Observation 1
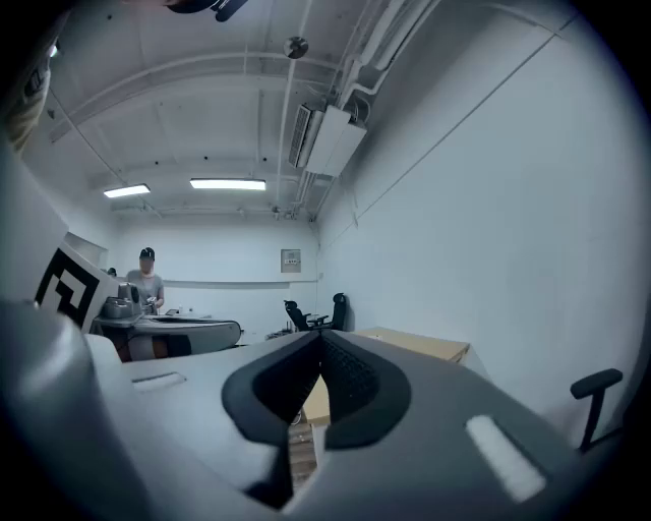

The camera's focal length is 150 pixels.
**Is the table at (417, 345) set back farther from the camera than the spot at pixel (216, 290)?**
No

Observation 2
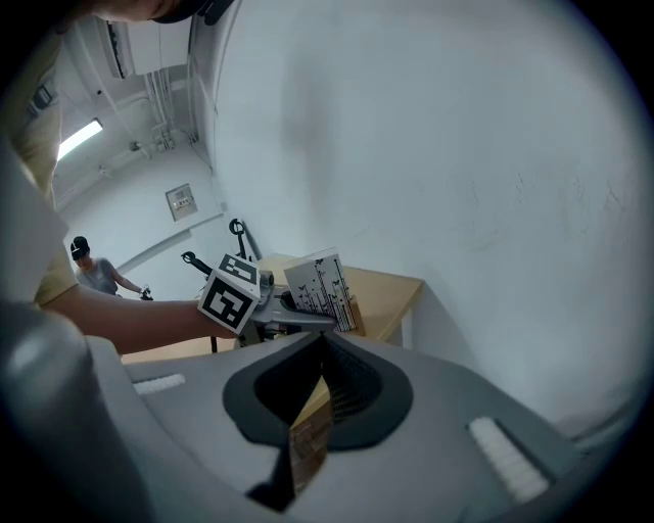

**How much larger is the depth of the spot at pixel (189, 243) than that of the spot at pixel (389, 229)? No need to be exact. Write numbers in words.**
Two hundred one centimetres

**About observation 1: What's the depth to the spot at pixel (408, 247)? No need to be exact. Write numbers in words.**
One hundred thirty-five centimetres

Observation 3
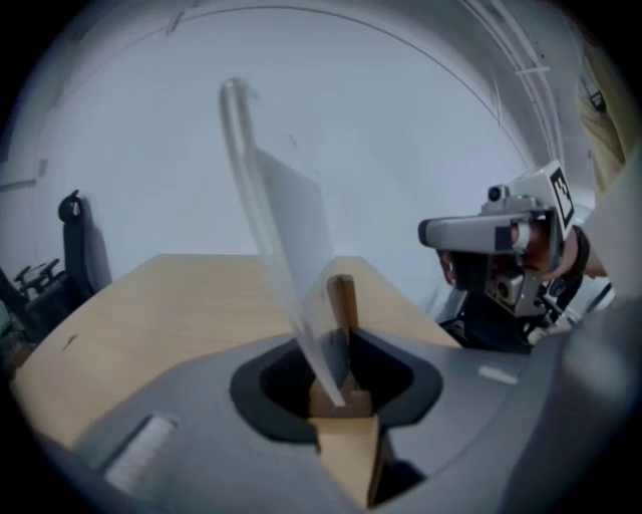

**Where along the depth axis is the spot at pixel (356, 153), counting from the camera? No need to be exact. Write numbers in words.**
Sixty centimetres

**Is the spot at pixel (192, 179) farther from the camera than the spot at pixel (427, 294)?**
No

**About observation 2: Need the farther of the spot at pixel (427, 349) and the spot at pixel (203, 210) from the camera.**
The spot at pixel (203, 210)

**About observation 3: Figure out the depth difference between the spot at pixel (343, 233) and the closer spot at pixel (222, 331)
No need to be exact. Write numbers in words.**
Forty-seven centimetres

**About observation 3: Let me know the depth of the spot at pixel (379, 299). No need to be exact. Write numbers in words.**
Forty-three centimetres

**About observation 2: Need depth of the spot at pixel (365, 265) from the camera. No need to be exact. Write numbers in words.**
Forty-three centimetres

